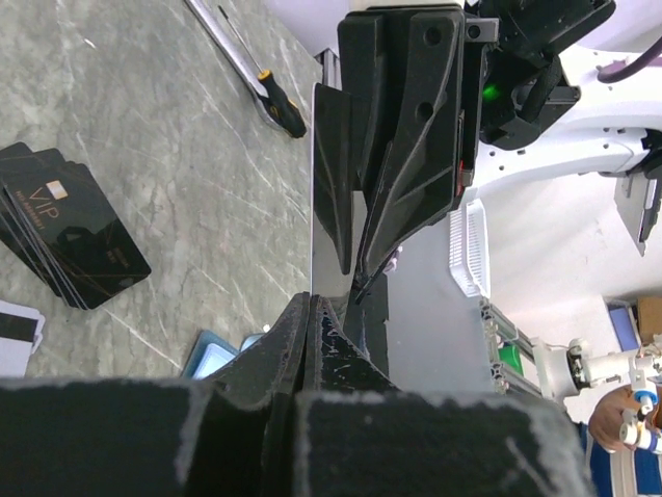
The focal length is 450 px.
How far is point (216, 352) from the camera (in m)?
0.321
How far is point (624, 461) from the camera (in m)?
1.001
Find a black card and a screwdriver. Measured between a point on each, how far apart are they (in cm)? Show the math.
Black card: at (64, 207), depth: about 27.7 cm
Screwdriver: at (282, 108), depth: about 49.5 cm
Gap across the image: about 17.2 cm
Depth gap = 49.5 - 27.7 = 21.8 cm
Total distance = sqrt(gap across the image^2 + depth gap^2) = sqrt(17.2^2 + 21.8^2) = 27.8 cm
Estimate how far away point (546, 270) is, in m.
1.942
